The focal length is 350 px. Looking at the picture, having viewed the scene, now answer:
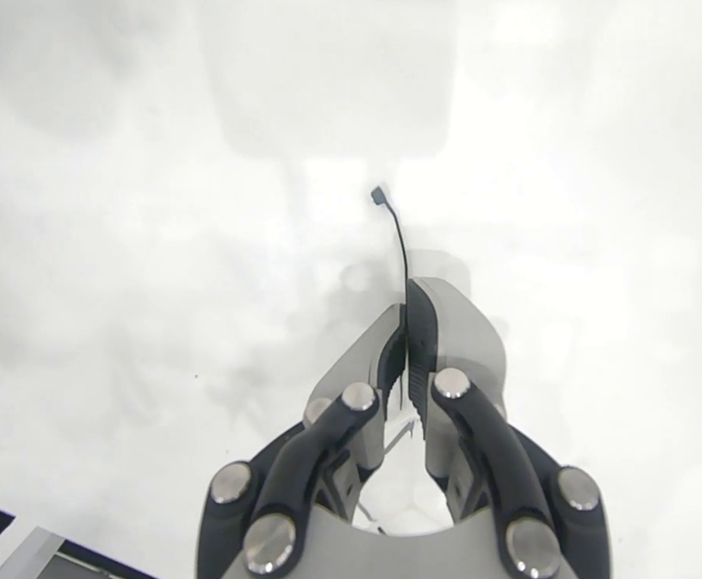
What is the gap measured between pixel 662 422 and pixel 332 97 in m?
0.188

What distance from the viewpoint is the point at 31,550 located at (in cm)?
41.4

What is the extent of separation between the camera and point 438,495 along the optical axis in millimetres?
178

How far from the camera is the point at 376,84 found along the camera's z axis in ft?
0.327

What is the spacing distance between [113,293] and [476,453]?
0.146 meters

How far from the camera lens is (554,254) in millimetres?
110

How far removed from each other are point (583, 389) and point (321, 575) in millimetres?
130

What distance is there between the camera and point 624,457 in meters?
0.146

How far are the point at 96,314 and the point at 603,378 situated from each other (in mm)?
210

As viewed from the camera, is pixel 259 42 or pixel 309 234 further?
pixel 309 234

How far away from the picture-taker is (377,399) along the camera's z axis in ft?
0.265

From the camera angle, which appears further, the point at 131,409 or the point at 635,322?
the point at 131,409

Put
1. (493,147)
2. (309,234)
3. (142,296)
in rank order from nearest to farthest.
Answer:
1. (493,147)
2. (309,234)
3. (142,296)

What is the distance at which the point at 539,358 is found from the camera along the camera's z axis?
130 mm

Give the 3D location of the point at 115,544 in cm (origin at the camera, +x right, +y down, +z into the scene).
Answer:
(-15.1, 16.9, 25.0)

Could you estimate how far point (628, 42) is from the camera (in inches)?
3.26

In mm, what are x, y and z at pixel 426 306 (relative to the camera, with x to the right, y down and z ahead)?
(23, 5, 102)

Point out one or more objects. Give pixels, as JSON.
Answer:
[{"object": "thin black plastic zip tie", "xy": [379, 196]}]
